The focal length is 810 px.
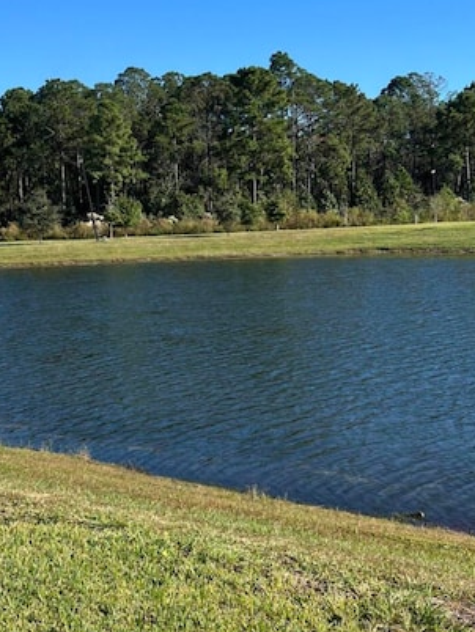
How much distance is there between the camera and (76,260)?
5581 cm

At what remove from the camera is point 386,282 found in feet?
128

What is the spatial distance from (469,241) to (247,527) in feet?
164

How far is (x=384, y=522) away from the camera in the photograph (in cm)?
1001

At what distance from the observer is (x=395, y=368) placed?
19.8 meters

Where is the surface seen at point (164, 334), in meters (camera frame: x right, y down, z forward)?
(-2.33, 0.57, 25.40)

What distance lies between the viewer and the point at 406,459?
43.1ft

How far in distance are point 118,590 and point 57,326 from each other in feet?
74.2

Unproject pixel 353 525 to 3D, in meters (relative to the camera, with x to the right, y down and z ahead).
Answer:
(1.25, 2.31, 9.27)

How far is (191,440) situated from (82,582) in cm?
865

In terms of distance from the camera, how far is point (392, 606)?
547 cm

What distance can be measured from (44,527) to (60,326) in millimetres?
21068

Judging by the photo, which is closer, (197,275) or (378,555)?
(378,555)

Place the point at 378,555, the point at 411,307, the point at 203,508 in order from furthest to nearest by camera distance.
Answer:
the point at 411,307
the point at 203,508
the point at 378,555

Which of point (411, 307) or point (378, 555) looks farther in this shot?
point (411, 307)

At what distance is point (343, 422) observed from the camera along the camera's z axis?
50.1 feet

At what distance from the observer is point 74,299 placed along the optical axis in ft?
116

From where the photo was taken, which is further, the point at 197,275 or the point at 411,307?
the point at 197,275

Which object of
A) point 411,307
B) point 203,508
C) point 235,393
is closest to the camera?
point 203,508

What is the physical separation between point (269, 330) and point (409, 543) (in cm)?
1713

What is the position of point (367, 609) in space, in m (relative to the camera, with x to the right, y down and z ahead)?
(0.81, 1.87, 5.38)

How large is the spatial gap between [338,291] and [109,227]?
43483mm

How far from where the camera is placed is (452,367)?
65.3 feet
